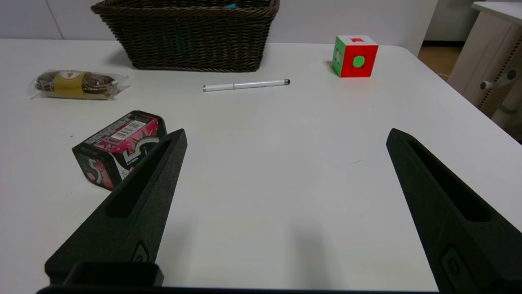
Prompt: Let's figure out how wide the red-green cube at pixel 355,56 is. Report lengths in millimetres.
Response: Approximately 74 millimetres.

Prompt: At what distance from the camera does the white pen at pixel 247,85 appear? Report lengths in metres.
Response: Approximately 0.420 metres.

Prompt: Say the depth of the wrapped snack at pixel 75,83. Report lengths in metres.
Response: Approximately 0.369 metres.

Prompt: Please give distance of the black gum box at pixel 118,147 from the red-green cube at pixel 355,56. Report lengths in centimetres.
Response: Approximately 38.4 centimetres.

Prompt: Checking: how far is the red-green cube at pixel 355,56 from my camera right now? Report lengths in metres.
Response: Approximately 0.443 metres.

